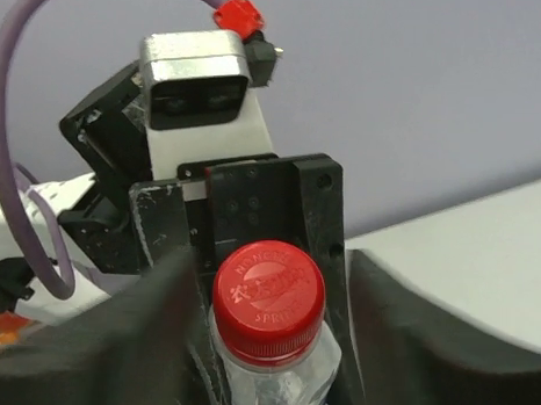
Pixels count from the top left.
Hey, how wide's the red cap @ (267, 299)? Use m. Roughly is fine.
0.03 m
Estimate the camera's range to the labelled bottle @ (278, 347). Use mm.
136 mm
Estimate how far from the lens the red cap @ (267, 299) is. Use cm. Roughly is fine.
14 cm
